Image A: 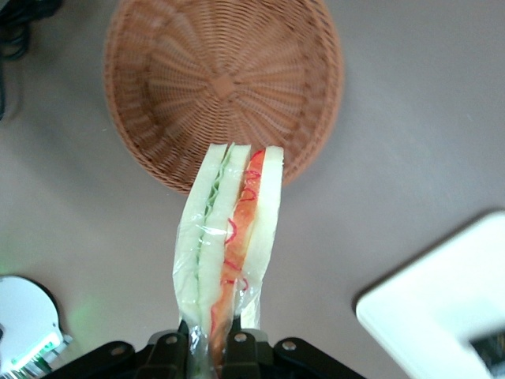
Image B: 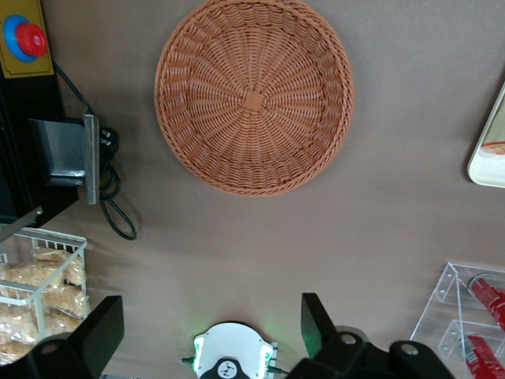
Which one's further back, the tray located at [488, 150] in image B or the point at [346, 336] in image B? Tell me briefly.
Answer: The tray located at [488, 150] in image B is farther.
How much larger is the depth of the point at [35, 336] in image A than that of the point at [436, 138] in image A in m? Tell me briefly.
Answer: 0.169 meters more distance.
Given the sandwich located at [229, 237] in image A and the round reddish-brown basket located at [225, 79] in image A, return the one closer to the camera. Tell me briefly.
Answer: Closer: the sandwich
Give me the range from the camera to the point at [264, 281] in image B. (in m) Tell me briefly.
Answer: Estimated at 0.657 meters.
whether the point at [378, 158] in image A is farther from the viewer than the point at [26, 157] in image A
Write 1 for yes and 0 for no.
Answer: 0
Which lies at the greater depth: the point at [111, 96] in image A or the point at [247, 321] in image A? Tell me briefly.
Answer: My answer is the point at [111, 96] in image A.
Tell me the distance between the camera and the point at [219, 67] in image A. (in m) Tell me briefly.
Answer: 0.406 meters from the camera.
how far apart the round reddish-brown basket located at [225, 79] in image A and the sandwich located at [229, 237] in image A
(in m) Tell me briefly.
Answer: It comes to 0.326 meters.
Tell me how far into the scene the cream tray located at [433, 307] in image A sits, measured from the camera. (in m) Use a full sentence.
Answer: The cream tray located at [433, 307] in image A sits about 0.464 meters away.
